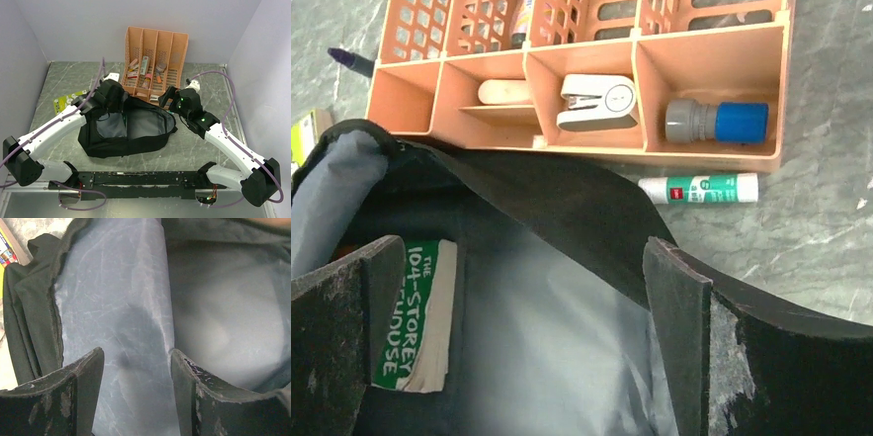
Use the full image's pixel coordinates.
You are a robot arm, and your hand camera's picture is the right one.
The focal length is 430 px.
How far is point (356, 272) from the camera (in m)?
0.116
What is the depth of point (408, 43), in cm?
40.9
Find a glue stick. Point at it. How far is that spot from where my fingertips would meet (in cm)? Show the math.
Where the fingertips would meet: pixel (523, 251), depth: about 14.9 cm
Glue stick: pixel (700, 189), depth: about 29.8 cm
Ahead = object depth - fingertip depth = 29.8 - 14.9 = 14.9 cm
Right of the fingertips: about 11.8 cm
Down from the fingertips: about -2.4 cm
Straight-line distance = sqrt(ahead^2 + right^2 + down^2) = sqrt(14.9^2 + 11.8^2 + (-2.4)^2) = 19.2 cm
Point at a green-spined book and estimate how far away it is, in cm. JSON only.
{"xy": [413, 318], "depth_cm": 37.1}
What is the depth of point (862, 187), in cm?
26.7
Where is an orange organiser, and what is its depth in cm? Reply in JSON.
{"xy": [706, 65], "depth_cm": 28.3}
